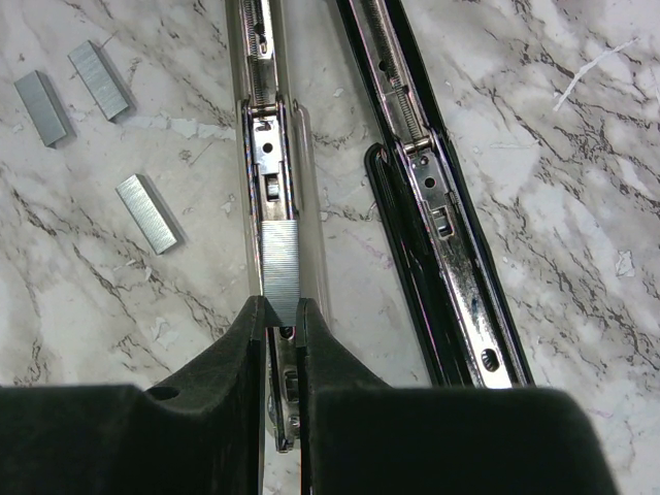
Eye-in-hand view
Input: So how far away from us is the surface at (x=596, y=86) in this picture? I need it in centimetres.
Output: 19.3
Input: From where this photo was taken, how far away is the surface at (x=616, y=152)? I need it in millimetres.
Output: 195
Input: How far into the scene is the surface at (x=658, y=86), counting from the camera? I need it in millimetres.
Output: 193
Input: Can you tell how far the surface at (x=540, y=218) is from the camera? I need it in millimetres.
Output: 197
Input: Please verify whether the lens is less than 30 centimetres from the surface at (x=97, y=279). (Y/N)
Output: Y.
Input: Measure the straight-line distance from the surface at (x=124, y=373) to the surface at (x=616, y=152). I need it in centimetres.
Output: 24.2
